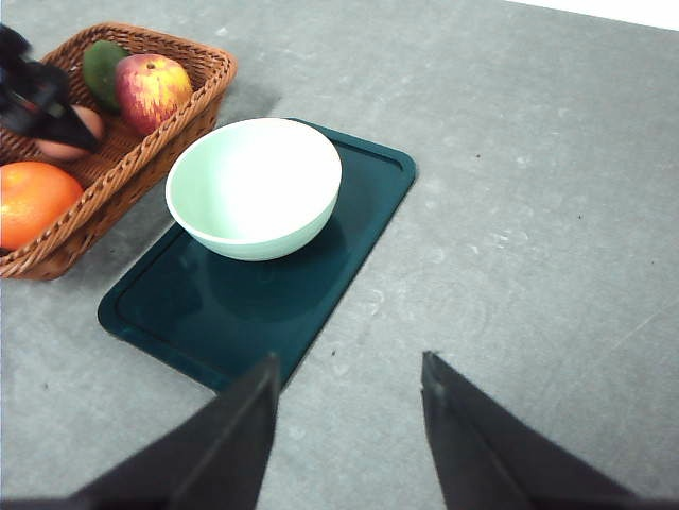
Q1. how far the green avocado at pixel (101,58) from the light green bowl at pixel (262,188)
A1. 21.4 centimeters

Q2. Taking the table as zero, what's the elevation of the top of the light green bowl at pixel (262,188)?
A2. 6.2 centimeters

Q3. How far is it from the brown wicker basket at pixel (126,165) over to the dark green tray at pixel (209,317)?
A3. 13.7 centimeters

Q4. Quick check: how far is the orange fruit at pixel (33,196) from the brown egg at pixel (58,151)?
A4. 9.2 centimeters

